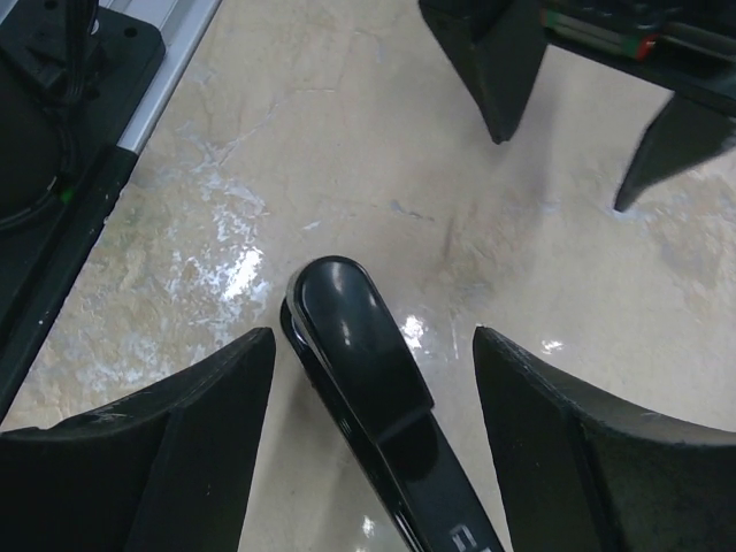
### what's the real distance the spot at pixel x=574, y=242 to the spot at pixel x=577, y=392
roughly 17.6 cm

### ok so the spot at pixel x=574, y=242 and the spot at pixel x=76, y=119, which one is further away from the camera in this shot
the spot at pixel x=574, y=242

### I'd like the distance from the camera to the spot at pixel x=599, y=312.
roughly 23.7 cm

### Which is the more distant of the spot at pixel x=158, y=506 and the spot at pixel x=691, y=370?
the spot at pixel x=691, y=370

